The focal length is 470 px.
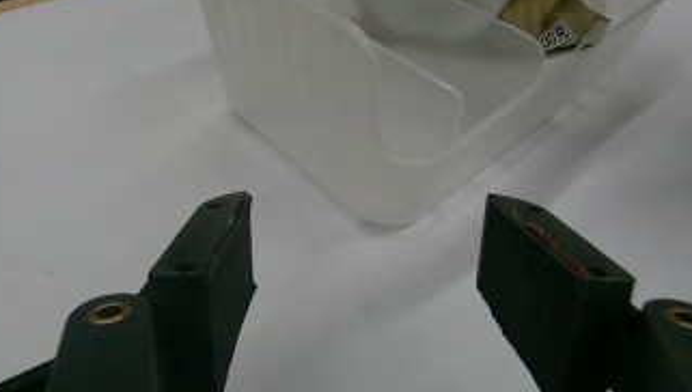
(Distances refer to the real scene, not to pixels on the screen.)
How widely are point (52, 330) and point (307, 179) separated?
122 mm

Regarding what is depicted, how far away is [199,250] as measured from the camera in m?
0.08

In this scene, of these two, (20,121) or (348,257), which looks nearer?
(348,257)

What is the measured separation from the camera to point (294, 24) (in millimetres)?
165

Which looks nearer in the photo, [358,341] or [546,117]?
[358,341]

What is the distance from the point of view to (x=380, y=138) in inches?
6.37

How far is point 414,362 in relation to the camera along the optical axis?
16.9 cm

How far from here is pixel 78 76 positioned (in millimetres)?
269

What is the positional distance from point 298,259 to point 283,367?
0.05 meters

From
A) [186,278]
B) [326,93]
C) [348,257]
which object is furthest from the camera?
[348,257]

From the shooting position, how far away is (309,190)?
220 mm

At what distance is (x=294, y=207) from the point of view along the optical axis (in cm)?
21.3

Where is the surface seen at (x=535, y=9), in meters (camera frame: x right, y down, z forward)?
(0.091, -0.090, 0.230)

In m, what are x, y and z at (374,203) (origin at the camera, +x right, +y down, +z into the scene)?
(0.011, 0.003, 0.195)

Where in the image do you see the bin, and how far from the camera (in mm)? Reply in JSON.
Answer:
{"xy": [371, 82], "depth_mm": 149}

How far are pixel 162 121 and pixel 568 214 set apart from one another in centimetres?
20.7

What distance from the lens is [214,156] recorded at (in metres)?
0.23

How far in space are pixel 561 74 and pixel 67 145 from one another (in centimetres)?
24.2
